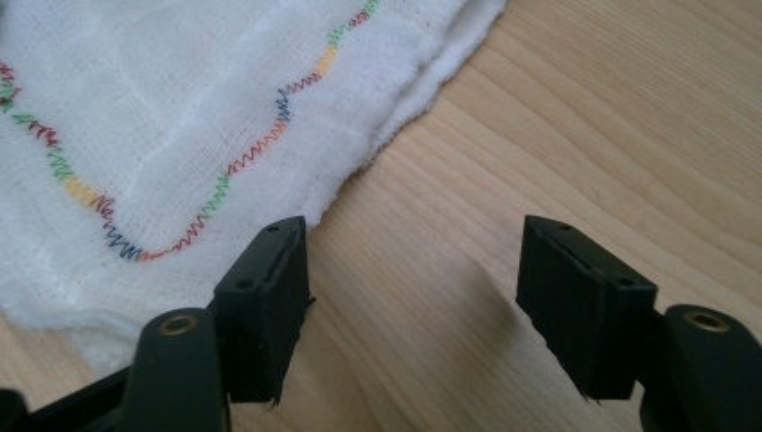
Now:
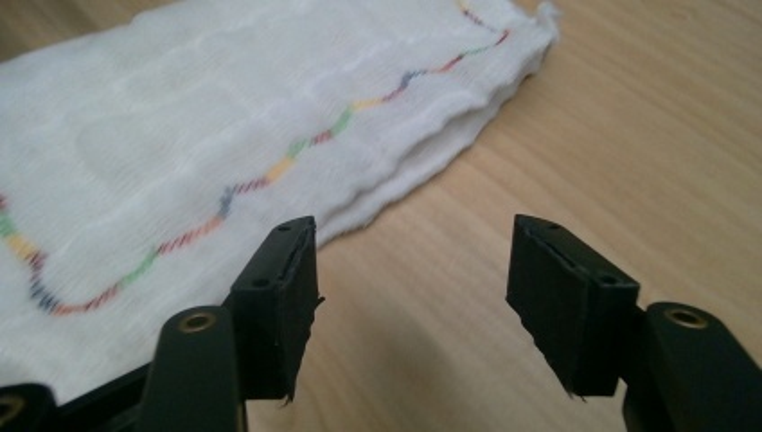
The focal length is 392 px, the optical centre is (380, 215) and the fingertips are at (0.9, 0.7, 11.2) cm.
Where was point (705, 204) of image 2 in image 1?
[712, 94]
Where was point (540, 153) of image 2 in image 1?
[532, 44]
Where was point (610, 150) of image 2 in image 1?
[608, 40]
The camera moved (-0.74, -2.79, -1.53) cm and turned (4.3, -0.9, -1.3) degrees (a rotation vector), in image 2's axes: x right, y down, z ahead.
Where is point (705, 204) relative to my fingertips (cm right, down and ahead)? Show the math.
Same point in image 1: (712, 94)
Lens distortion: small
Corrected for the turn = (712, 94) rotated by (-4.3, 0.9, 1.3) degrees = (718, 132)
Parallax in y = 132 - 204 = -72 px
Pixels from centre = 132 - 215 = -83 px
Depth = (focal length * move down - pixels from centre * move ahead) / parallax = (392 * (-2.79) - (-83) * (-1.53)) / (-72) = (-1093.68 - 126.99) / (-72) = -1220.67 / (-72) = 17.0 cm
Right of the camera ~ 14.3 cm
Down from the camera ~ -0.5 cm
From the fingertips = (right, down, depth) - fingertips = (14.3, -0.5, 17.0) - (0.9, 0.7, 11.2) = (13.4, -1.2, 5.8) cm
Between the fingers? no
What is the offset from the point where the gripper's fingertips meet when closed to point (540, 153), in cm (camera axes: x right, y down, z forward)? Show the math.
Same point in image 1: (532, 44)
Lens distortion: small
Corrected for the turn = (532, 44) rotated by (-4.3, 0.9, 1.3) degrees = (538, 80)
Parallax in y = 80 - 153 = -73 px
Pixels from centre = 80 - 215 = -135 px
Depth = (focal length * move down - pixels from centre * move ahead) / parallax = (392 * (-2.79) - (-135) * (-1.53)) / (-73) = (-1093.68 - 206.55) / (-73) = -1300.23 / (-73) = 17.8 cm
Right of the camera = (x - centre x) * depth / focal length = (540 - 380) * 17.8 / 392 = 7.3 cm
Down from the camera = (y - centre y) * depth / focal length = (153 - 215) * 17.8 / 392 = -2.8 cm
From the fingertips = (right, down, depth) - fingertips = (7.3, -2.8, 17.8) - (0.9, 0.7, 11.2) = (6.4, -3.5, 6.6) cm
Between the fingers? no
